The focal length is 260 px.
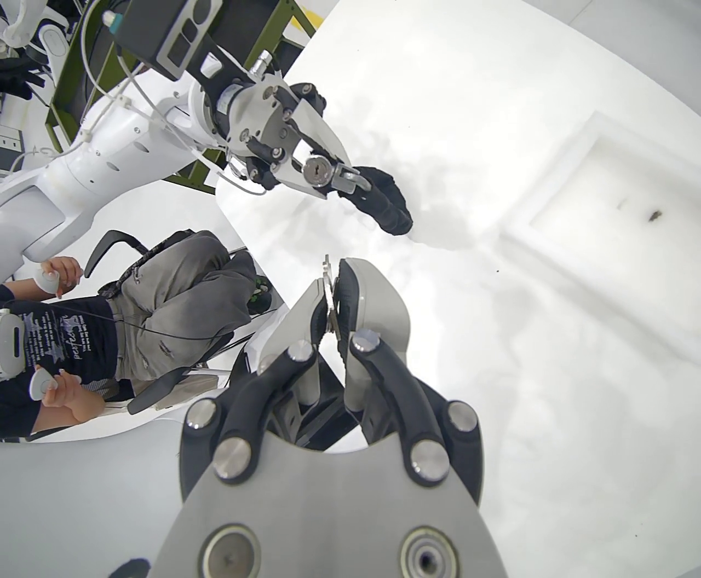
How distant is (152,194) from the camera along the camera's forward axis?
1849 millimetres

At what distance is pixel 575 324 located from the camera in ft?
1.014

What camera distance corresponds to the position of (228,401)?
0.248 feet

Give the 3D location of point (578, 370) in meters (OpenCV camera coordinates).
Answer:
(0.305, 0.115, 0.308)

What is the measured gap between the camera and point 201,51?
20.2cm

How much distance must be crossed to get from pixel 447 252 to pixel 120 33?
39.2 centimetres

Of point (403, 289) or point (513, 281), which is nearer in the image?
point (513, 281)

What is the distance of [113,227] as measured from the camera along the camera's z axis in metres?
2.078

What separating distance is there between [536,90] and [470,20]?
153mm

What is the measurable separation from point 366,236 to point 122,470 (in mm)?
440

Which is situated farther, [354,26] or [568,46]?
[354,26]

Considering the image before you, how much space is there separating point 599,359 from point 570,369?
1.38 inches

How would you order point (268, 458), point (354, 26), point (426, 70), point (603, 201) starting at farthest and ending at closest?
1. point (354, 26)
2. point (426, 70)
3. point (603, 201)
4. point (268, 458)

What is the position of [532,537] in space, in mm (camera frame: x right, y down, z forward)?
(276, 364, 324)

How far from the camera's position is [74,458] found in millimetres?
256

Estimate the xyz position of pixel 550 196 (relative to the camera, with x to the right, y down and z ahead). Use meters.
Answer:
(0.246, -0.097, 0.286)

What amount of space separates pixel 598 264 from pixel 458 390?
245 mm

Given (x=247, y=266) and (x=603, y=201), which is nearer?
(x=603, y=201)

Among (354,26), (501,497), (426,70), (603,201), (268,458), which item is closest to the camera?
(268,458)

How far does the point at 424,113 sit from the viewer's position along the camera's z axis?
1.274 feet

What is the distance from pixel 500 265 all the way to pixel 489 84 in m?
0.256

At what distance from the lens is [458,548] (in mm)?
45

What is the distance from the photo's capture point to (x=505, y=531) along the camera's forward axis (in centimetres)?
34.1
